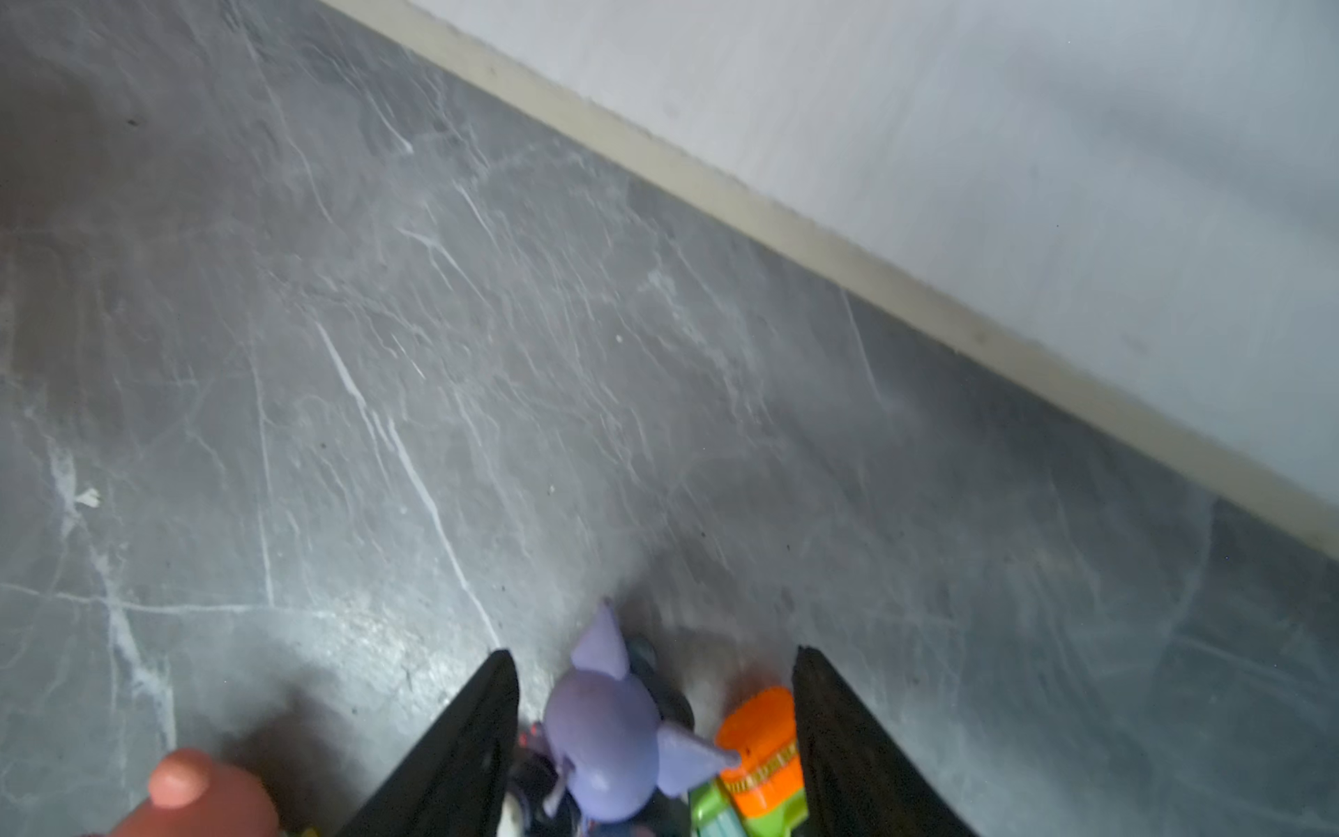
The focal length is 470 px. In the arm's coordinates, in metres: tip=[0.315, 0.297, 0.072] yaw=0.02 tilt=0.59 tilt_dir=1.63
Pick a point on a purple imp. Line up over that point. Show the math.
Purple imp: pixel (609, 740)
Where the gripper would land: (654, 595)
Gap right in the picture ≈ -0.011 m
Gap up in the picture ≈ -0.026 m
Picture right, in the arm's axes = (cos(yaw), sin(yaw)) = (cos(0.02), sin(0.02)) = (1.000, 0.020)
Picture up, in the arm's axes = (-sin(yaw), cos(yaw)) = (-0.020, 1.000)
Move = gap right · picture right + gap up · picture up = -0.011 · (1.000, 0.020) + (-0.026) · (-0.020, 1.000) = (-0.010, -0.026) m
New position = tip + move = (0.315, 0.297) + (-0.010, -0.026) = (0.305, 0.271) m
Length of the move = √((-0.010)² + (-0.026)²) = 0.028 m
Lined up to begin with (within 0.02 m)? 0.028 ≥ 0.02, so no
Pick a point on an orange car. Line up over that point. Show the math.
Orange car: pixel (761, 747)
Where the gripper would land: (654, 595)
Gap right in the picture ≈ 0.028 m
Gap up in the picture ≈ -0.032 m
Picture right, in the arm's axes = (cos(yaw), sin(yaw)) = (cos(0.02), sin(0.02)) = (1.000, 0.020)
Picture up, in the arm's axes = (-sin(yaw), cos(yaw)) = (-0.020, 1.000)
Move = gap right · picture right + gap up · picture up = 0.028 · (1.000, 0.020) + (-0.032) · (-0.020, 1.000) = (0.029, -0.031) m
New position = tip + move = (0.315, 0.297) + (0.029, -0.031) = (0.344, 0.266) m
Length of the move = √(0.029² + (-0.031)²) = 0.042 m
Lined up to begin with (within 0.02 m)? 0.042 ≥ 0.02, so no
